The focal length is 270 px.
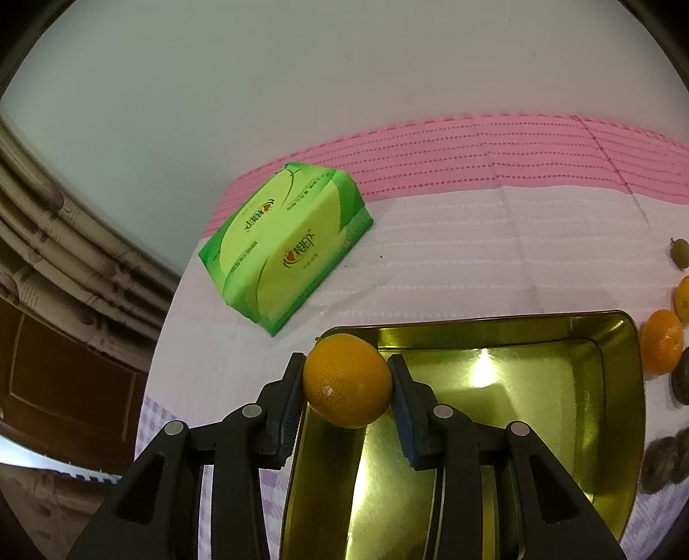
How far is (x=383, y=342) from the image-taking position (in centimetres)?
14.8

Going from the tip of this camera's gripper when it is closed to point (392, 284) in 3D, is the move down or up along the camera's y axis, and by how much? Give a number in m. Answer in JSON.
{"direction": "up", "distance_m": 0.040}

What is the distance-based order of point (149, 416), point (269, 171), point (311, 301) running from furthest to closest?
point (269, 171) > point (149, 416) > point (311, 301)

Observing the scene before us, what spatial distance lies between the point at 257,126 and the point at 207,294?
0.850ft

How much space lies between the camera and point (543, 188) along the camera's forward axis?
172mm

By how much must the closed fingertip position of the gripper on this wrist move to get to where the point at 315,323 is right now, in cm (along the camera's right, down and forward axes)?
(-2.3, -1.0, 7.5)

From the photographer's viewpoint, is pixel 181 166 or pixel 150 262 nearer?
pixel 181 166

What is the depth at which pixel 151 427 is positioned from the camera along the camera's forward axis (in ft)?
0.770

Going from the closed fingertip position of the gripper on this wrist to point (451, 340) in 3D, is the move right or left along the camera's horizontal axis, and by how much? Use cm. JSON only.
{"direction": "right", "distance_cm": 5.9}

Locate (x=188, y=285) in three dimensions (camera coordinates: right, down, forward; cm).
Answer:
(-21.6, -0.8, 32.1)

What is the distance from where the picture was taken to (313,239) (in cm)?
19.4

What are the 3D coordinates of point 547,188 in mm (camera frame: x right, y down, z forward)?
(177, -91, 170)

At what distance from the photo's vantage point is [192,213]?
1.816 feet

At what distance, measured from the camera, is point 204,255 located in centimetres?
21.5

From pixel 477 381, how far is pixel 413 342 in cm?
4.7

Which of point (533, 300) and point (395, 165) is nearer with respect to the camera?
point (533, 300)

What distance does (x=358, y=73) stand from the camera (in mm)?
241

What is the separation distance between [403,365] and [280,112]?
1.208 ft

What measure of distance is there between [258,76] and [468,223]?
32.0cm

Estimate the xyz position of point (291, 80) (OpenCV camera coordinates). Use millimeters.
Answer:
(-70, -273, 258)

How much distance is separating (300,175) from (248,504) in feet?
0.706

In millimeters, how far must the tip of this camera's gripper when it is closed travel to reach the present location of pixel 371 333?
20

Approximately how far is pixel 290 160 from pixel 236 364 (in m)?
0.300

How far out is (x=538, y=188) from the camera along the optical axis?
0.571 feet

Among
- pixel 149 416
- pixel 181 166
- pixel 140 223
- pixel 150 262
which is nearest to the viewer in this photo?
pixel 149 416

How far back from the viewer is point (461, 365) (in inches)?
5.72

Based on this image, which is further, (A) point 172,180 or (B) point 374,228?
(A) point 172,180
